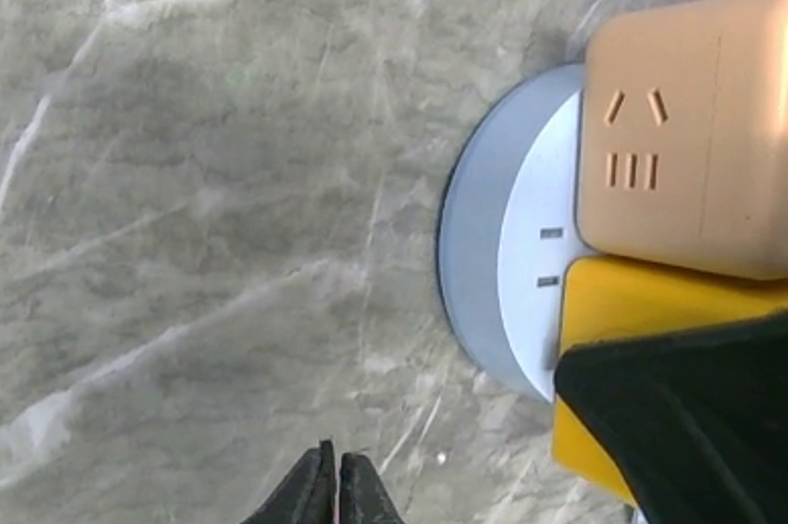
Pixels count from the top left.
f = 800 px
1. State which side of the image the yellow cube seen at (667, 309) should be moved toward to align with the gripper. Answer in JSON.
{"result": "left"}
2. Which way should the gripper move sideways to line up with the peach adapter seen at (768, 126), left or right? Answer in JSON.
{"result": "right"}
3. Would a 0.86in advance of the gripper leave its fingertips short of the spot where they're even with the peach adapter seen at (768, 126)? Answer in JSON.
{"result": true}
